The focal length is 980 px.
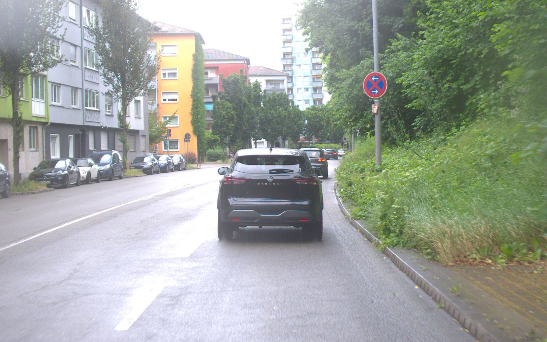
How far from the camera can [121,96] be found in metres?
77.6

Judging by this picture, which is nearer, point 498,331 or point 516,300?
point 498,331

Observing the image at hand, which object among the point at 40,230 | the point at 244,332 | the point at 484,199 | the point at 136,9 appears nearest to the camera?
the point at 244,332

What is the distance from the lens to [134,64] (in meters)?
64.5

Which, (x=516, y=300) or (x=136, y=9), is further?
(x=136, y=9)

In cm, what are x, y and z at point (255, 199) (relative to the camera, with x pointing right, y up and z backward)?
(-27, -50, -1579)

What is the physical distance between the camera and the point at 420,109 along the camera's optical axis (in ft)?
107

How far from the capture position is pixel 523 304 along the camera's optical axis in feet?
29.6

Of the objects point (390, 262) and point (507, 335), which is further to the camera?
point (390, 262)

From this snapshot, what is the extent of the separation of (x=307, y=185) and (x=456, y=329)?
7192mm

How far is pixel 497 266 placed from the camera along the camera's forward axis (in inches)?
464

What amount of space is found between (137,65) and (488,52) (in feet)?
137

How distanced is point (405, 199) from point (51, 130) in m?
47.3

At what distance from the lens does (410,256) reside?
1362 centimetres

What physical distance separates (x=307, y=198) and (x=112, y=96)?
60.4 meters

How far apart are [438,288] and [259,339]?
3.23 m

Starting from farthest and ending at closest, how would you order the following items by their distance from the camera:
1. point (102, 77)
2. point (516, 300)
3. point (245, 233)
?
point (102, 77), point (245, 233), point (516, 300)

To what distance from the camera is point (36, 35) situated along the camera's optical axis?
4197cm

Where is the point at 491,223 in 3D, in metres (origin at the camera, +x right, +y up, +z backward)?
(2.75, -0.70, -12.24)

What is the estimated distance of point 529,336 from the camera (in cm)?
771

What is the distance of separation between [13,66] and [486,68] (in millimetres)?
23242

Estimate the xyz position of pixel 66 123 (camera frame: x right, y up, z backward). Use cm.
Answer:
(-1333, 284, -6339)

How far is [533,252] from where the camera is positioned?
1186 cm
